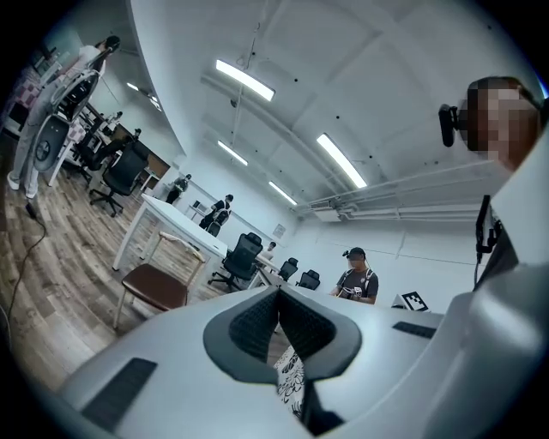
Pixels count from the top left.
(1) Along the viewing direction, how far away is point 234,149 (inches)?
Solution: 155.2 in
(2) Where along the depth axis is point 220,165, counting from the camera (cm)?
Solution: 495.1 cm
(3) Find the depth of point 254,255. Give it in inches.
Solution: 98.2 in
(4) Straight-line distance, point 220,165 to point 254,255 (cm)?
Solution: 437.0 cm
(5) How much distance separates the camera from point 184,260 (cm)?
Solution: 197.4 cm
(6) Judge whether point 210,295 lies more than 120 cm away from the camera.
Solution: yes
